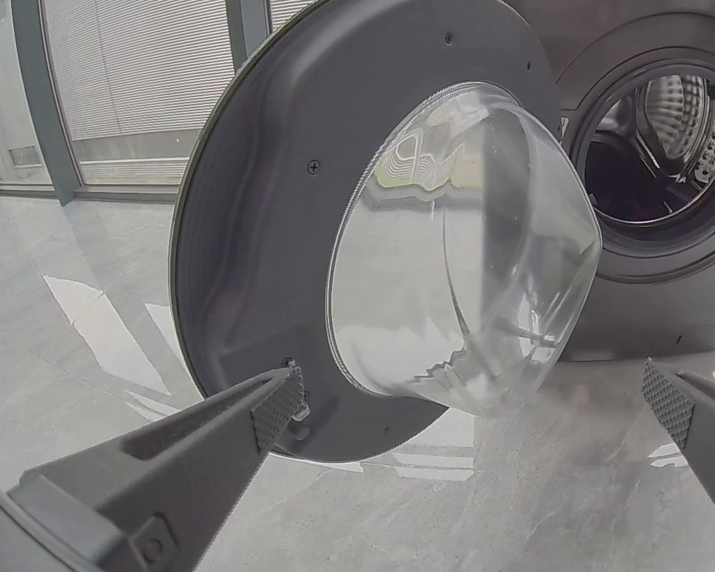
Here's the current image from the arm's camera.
[INFO] range to the open door at (384, 213): 0.23 m.
[INFO] measured distance the open door at (384, 213) to the point at (582, 207): 0.21 m.
[INFO] camera range to the point at (370, 68): 0.18 m.
[INFO] farthest of the point at (423, 504) and the point at (582, 207): The point at (423, 504).
[INFO] camera depth of the point at (167, 191): 1.66 m.
[INFO] farther object (the point at (177, 387) | the point at (310, 220)): The point at (177, 387).
[INFO] the point at (593, 116) depth value: 0.37 m.
